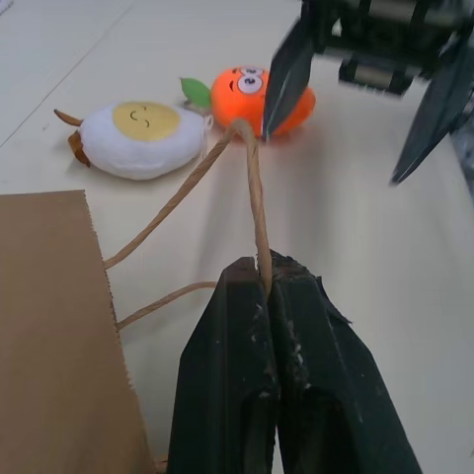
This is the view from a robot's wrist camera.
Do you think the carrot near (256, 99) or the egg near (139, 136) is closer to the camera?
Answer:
I'd say the egg.
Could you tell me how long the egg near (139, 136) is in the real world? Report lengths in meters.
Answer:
About 0.101 meters, I think.
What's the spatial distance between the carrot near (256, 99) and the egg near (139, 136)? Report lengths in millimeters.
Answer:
~103 millimeters
